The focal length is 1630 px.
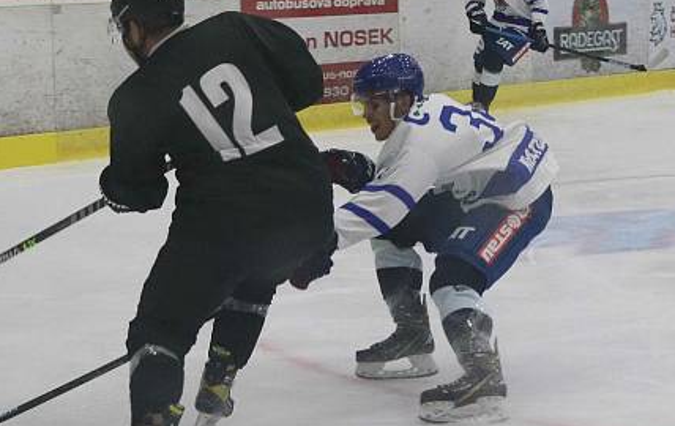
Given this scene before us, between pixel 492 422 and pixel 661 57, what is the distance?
1059cm

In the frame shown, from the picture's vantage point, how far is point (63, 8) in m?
10.2

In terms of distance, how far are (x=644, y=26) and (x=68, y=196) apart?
280 inches

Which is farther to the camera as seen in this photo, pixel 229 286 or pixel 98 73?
pixel 98 73

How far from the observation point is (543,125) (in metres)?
11.9

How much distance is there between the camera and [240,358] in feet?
13.9

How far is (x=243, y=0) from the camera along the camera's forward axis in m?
11.3

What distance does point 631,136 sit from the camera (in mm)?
11121

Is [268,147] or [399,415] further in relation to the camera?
[399,415]

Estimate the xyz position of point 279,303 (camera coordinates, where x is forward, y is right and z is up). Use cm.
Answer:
(592, -21, -33)

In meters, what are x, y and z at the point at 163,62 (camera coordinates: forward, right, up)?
(3.70, -0.39, 0.34)

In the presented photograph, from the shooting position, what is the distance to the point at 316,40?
11830mm

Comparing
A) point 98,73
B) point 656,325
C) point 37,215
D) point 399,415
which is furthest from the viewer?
point 98,73

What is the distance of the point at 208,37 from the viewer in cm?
374

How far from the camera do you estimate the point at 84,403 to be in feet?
15.3

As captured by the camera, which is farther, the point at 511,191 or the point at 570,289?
the point at 570,289

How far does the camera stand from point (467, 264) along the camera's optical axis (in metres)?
4.44

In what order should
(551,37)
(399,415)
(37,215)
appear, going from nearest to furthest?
(399,415) → (37,215) → (551,37)

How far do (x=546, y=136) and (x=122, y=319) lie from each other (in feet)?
19.7

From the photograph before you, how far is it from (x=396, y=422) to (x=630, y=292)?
1.87 metres

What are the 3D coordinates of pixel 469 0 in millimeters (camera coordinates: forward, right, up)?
(11955, 970, 1563)

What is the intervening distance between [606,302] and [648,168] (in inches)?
149

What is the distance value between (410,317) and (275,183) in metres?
1.19
